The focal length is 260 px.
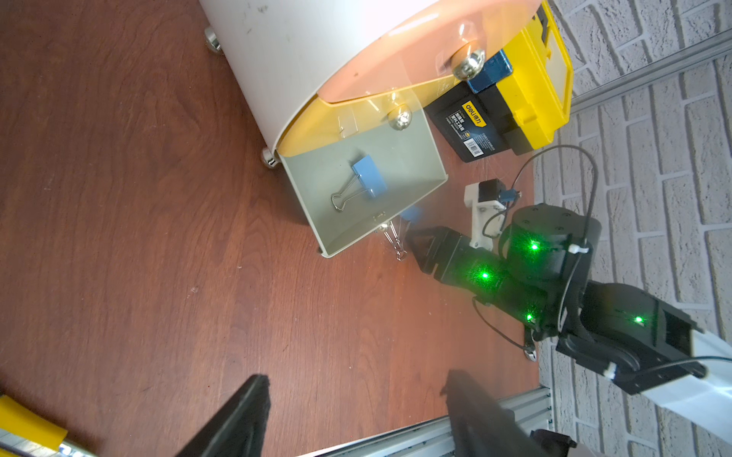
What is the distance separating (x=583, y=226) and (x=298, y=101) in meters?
0.28

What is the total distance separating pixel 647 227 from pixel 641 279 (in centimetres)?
11.3

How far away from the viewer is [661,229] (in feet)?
1.86

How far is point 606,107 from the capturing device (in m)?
0.68

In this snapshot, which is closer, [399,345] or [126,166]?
[126,166]

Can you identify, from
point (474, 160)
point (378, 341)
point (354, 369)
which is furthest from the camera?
point (474, 160)

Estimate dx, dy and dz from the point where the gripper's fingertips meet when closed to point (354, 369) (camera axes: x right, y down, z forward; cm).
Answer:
(-0.9, 12.3, 25.4)

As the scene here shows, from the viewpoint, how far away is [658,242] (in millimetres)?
568

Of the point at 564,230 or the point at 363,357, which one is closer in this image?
the point at 564,230

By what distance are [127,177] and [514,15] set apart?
0.33 m

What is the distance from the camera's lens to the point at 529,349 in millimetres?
632

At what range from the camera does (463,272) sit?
0.35 m

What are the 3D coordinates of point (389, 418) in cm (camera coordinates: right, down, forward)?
(4.1, 25.3, 37.6)

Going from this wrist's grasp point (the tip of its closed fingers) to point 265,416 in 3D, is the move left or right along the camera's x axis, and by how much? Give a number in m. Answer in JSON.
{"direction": "left", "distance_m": 0.035}

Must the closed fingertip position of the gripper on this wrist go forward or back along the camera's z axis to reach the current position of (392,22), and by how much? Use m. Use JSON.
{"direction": "forward", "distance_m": 0.024}

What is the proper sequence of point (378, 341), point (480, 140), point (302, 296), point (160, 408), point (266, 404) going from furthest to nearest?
1. point (480, 140)
2. point (378, 341)
3. point (302, 296)
4. point (160, 408)
5. point (266, 404)

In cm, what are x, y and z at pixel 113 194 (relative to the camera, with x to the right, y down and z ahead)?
(-21.7, -3.3, 22.4)

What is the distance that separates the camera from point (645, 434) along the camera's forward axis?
53.7 centimetres

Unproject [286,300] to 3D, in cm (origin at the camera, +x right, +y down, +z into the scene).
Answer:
(-8.8, 7.3, 30.4)

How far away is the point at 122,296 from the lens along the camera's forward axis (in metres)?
0.22

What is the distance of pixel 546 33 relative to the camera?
39.2 cm

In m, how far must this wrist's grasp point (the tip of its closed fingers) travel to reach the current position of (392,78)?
0.16

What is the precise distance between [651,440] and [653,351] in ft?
1.82

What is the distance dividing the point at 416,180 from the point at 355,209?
0.10 metres

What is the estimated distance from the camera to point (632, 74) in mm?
626

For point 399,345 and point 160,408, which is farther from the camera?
point 399,345

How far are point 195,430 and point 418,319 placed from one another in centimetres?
31.7
